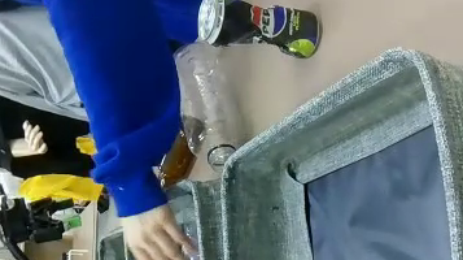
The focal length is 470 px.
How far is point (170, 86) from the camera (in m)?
0.578
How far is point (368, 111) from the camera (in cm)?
37.6
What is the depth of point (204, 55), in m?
0.838
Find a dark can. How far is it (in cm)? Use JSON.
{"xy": [227, 20], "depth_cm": 46.7}
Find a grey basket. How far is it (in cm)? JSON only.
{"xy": [406, 92], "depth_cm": 33.9}
